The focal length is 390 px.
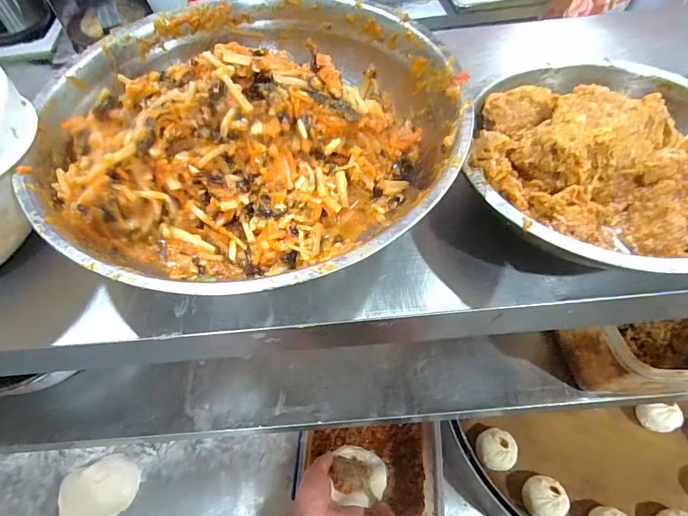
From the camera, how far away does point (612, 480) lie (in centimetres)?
63.2

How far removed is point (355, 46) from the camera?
29.5 cm

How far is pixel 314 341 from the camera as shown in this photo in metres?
0.483

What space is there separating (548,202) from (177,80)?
0.229 meters

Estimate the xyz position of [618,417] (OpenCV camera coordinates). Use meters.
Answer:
(0.442, 0.261, 0.683)

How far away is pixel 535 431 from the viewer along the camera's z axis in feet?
2.207

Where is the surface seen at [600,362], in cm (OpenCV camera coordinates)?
(25.6, 10.6, 42.2)

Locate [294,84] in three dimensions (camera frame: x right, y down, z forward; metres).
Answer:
(-0.032, -0.108, 0.244)

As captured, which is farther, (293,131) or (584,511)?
(584,511)

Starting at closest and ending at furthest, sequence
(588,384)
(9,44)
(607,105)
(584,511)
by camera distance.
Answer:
(607,105)
(588,384)
(584,511)
(9,44)

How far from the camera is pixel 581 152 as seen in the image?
23.9cm

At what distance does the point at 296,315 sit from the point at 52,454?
0.698 meters

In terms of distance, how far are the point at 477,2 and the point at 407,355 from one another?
1.139 meters

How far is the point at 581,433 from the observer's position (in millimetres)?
671

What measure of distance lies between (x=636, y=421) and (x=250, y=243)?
72.9cm

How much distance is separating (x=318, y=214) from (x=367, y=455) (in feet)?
1.416

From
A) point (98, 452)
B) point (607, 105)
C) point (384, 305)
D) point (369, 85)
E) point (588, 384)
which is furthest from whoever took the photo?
point (98, 452)

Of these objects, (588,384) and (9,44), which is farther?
(9,44)

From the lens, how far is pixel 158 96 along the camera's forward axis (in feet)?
0.729

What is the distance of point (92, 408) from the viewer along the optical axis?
1.470ft

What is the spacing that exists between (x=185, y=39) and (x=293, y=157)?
0.457 ft

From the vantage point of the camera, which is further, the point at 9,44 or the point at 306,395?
the point at 9,44

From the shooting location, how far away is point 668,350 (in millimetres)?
488
